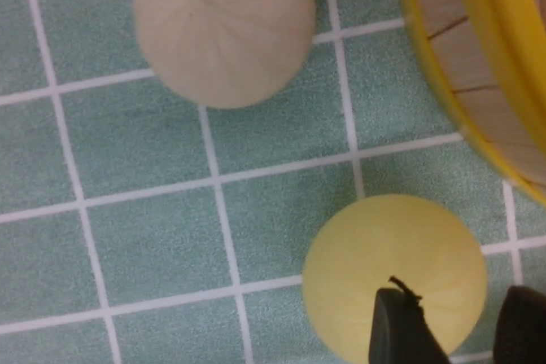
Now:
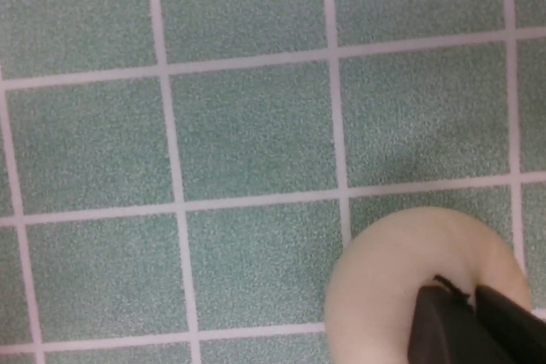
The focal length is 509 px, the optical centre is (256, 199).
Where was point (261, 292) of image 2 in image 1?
[109, 43]
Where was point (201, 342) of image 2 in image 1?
[63, 96]
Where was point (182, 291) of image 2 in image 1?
[40, 50]
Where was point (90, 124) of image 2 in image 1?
out of view
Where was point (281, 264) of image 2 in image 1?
[123, 14]
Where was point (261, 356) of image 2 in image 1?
[117, 103]
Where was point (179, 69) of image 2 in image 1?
out of view
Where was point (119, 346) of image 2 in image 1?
out of view
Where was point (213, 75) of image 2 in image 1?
out of view
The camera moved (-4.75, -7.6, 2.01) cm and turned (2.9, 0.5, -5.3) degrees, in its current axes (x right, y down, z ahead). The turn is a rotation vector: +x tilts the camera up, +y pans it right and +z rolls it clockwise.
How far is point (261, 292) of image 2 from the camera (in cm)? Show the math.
Match in image 1: (109, 43)
Lens distortion: small
Without the rotation = (109, 43) rotated by (-2.9, -0.5, 5.3) degrees = (120, 58)
Disparity in y = 58 - 292 = -234 px
Pixels from centre = 58 - 199 = -141 px
Depth = (focal length * move down - pixels from centre * move ahead) / disparity = (509 * (-7.6) - (-141) * 2.01) / (-234) = (-3868.4 - (-283.41)) / (-234) = -3584.99 / (-234) = 15.3 cm
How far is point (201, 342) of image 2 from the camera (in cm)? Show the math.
Match in image 1: (63, 96)
Lens distortion: small
Without the rotation = (63, 96) rotated by (-2.9, -0.5, 5.3) degrees = (69, 105)
Disparity in y = 105 - 342 = -237 px
Pixels from centre = 105 - 199 = -94 px
Depth = (focal length * move down - pixels from centre * move ahead) / disparity = (509 * (-7.6) - (-94) * 2.01) / (-237) = (-3868.4 - (-188.94)) / (-237) = -3679.46 / (-237) = 15.5 cm
